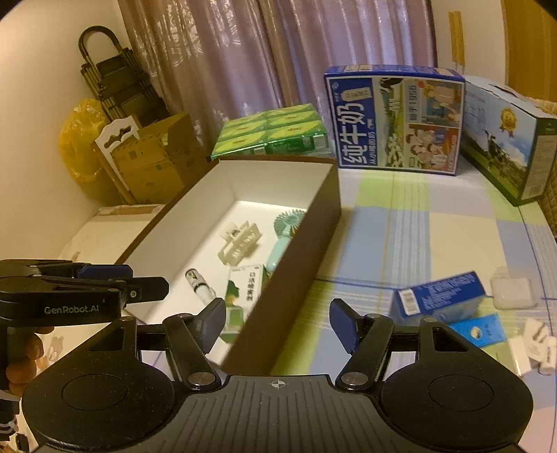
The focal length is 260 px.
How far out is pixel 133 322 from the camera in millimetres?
78

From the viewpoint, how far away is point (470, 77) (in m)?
0.41

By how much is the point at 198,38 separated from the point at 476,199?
1.65 m

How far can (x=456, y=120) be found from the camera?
38.3cm

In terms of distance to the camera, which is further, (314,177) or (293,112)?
(293,112)

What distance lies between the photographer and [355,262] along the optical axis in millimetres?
390

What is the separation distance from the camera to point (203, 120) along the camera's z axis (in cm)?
165.0

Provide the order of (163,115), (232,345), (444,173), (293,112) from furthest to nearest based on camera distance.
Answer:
(163,115) > (293,112) > (444,173) > (232,345)

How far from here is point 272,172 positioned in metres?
0.47

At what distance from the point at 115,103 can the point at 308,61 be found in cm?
123.7

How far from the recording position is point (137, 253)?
365 mm

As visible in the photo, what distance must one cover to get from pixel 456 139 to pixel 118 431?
1.964ft

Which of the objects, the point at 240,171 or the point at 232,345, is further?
the point at 240,171

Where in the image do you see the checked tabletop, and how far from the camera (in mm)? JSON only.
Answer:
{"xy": [410, 223], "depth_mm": 417}

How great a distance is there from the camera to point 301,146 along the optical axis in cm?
53.8

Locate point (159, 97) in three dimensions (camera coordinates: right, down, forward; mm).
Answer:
(-901, -1062, 1589)

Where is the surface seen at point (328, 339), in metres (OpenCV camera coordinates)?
(0.063, 0.129, 0.315)

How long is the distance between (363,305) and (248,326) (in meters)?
0.18
